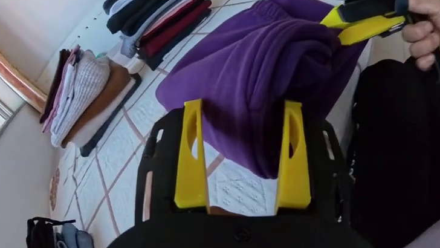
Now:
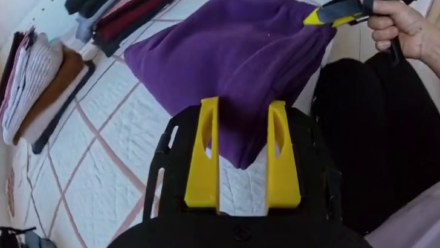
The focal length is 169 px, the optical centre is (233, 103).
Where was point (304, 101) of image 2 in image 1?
[343, 106]
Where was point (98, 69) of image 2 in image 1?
[144, 82]
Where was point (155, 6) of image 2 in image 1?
[193, 20]
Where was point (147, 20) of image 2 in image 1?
[187, 34]
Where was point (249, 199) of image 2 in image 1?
hidden
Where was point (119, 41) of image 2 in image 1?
[163, 55]
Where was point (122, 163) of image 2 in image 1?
hidden
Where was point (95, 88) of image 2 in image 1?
[142, 99]
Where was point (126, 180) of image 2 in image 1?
hidden
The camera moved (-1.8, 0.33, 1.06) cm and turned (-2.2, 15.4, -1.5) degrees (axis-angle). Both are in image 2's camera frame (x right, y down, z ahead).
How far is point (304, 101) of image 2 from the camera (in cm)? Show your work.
Same point in image 1: (343, 106)
Lens distortion: too large to triangulate
Estimated depth ≈ 33.3 cm
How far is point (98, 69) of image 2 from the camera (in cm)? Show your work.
Same point in image 1: (144, 82)
Lens distortion: too large to triangulate
Estimated depth ≈ 50.7 cm
